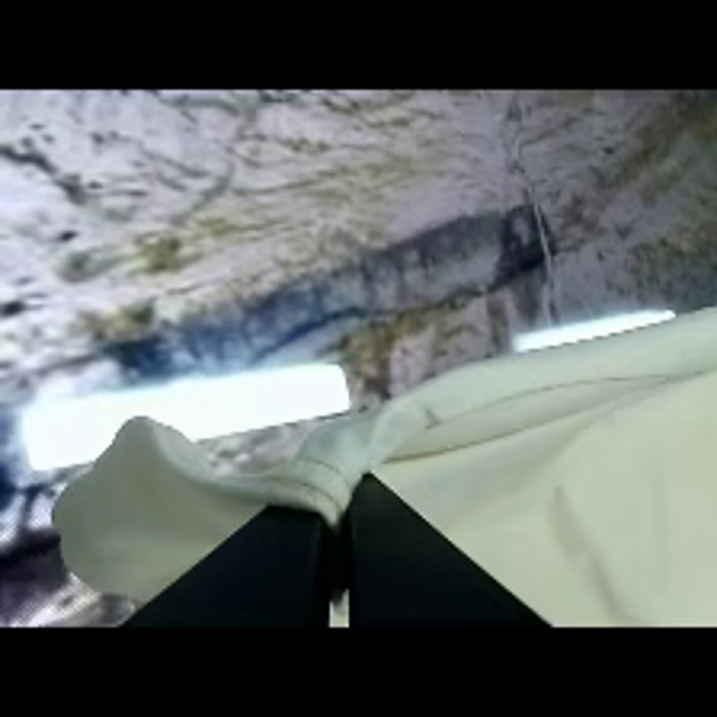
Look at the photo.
[request] Tell me the distance from the viewpoint to the surface at x=497, y=328. [inches]
[reply] approx. 16.0 inches
[request] The surface at x=331, y=270: more than 7 inches from the lens or not? Write 1 for yes and 0 for no.
[reply] 1
[request] Which is farther out, the surface at x=603, y=187 or the surface at x=443, y=145?
[reply] the surface at x=603, y=187
[request] Where along the depth axis is the surface at x=318, y=200, counting from the camera in inches?
[reply] approx. 14.4 inches
